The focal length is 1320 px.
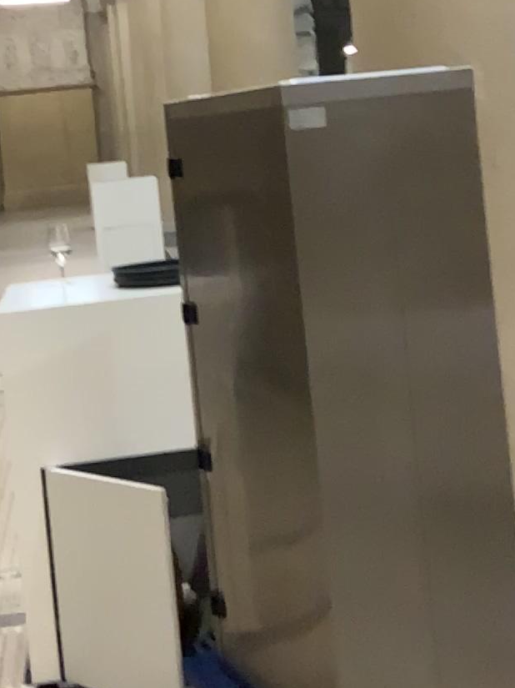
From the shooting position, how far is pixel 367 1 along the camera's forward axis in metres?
3.52

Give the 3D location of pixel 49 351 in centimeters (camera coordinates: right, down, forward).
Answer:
(-54, 2, 342)

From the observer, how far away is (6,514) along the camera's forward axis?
5050 mm

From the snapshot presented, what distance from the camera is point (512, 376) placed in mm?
3614

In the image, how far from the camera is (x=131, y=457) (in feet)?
11.0

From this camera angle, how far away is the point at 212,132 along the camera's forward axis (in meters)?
2.67

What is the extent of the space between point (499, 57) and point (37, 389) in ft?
4.99

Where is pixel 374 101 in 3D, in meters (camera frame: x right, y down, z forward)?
(0.22, -0.45, 2.45)

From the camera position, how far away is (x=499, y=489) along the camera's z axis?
2.67m

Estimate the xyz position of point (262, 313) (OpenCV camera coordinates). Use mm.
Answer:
(9, -59, 2596)

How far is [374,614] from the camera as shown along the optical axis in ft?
8.38

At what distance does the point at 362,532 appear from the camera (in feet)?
8.29

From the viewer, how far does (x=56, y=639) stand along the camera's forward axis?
3.60 m
